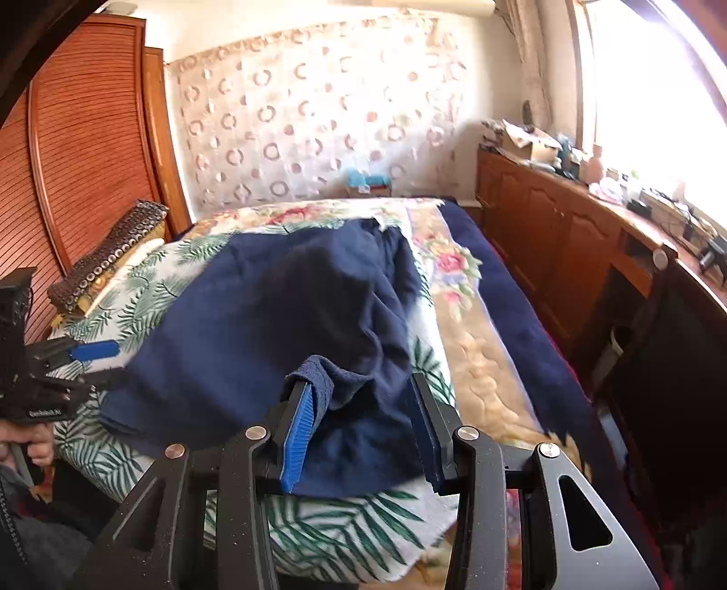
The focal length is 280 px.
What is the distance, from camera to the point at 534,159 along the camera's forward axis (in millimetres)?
1201

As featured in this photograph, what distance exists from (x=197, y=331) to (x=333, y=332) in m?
0.132

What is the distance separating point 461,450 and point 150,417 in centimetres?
21.5

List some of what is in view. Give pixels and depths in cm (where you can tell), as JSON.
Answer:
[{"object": "garment", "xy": [273, 309], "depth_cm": 25.1}, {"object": "dark patterned pillow", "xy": [109, 254]}, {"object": "blue cover", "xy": [509, 291], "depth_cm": 72.7}, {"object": "wooden headboard", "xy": [91, 150]}, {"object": "cluttered wooden cabinet", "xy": [568, 227], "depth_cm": 96.4}, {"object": "floral blanket", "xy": [459, 291], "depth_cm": 73.9}]

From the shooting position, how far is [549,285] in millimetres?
1180

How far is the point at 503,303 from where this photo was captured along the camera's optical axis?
0.681 m

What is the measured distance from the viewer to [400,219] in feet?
3.888

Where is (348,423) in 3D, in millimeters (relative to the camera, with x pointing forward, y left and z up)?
(173, 9, -73)

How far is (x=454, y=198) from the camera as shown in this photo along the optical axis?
2014mm

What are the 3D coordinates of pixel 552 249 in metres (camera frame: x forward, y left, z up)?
(1.117, -0.910, 0.293)

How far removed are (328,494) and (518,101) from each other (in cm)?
250.0

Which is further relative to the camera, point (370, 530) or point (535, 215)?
point (535, 215)

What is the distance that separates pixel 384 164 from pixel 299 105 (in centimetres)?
78.7

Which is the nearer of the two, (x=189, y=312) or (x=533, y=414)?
(x=189, y=312)

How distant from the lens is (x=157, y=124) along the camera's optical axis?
1.387 metres

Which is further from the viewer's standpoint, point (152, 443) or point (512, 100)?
point (512, 100)

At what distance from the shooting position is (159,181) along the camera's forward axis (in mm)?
1081

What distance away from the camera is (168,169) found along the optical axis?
1.689 meters
